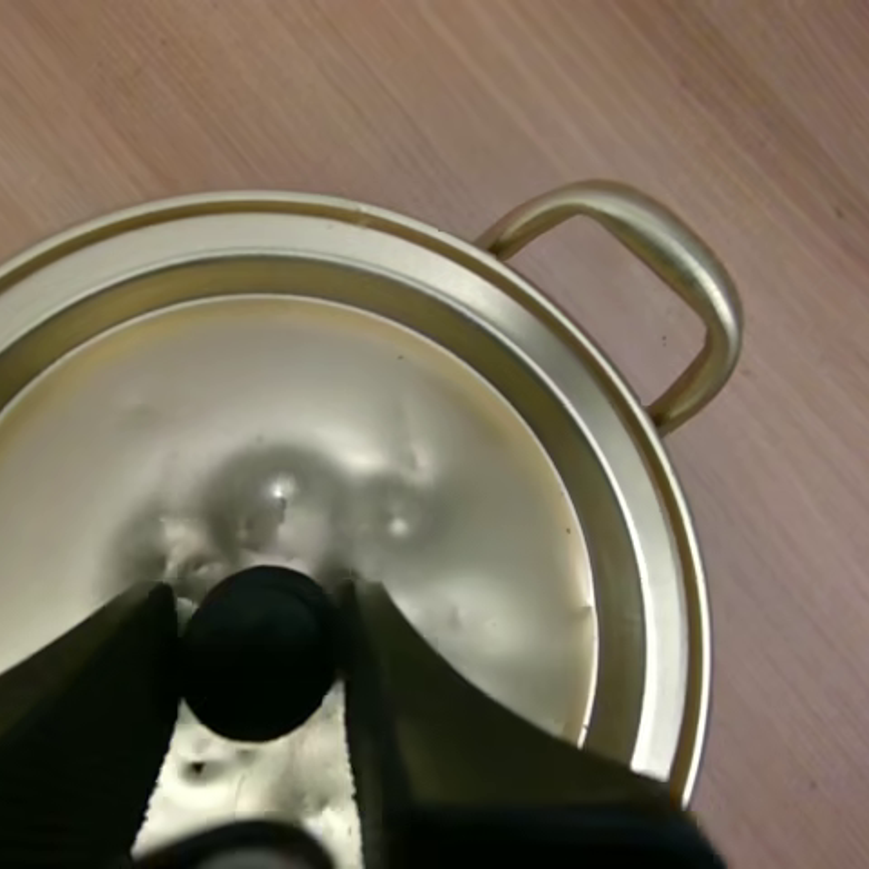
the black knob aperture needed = 0.025 meters
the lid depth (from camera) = 0.143 meters
